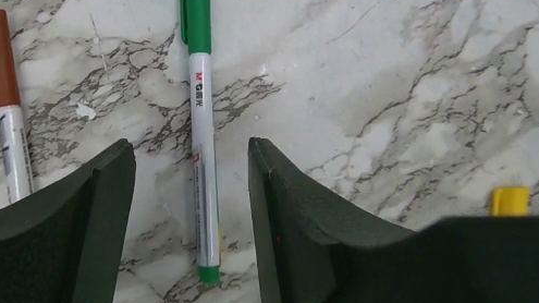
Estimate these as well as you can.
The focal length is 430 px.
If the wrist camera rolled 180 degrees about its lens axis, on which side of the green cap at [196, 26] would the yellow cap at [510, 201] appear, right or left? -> Left
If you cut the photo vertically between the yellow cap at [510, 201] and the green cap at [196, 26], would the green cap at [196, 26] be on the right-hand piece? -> No
